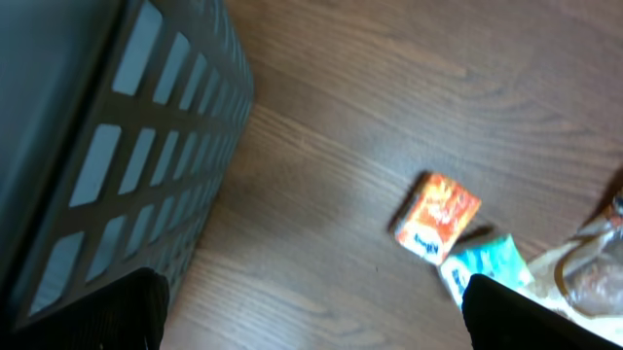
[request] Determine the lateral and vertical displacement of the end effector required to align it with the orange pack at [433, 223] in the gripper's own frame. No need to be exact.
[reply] right: 11 cm and down: 10 cm
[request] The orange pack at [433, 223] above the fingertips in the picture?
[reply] yes
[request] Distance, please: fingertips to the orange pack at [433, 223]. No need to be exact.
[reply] roughly 23 cm
